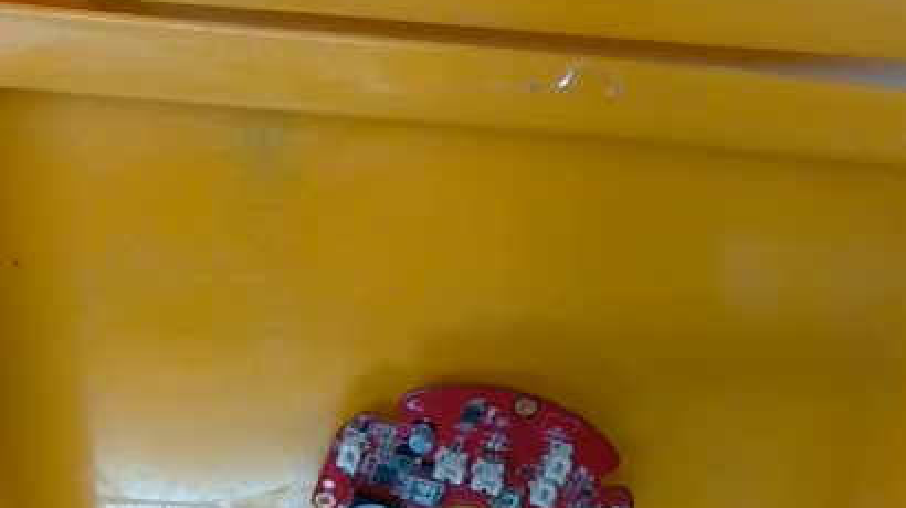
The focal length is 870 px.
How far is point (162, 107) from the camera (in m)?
0.217
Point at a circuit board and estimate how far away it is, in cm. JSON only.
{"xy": [513, 469], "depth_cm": 24.4}
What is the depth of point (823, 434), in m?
0.261
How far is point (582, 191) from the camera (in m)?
0.230
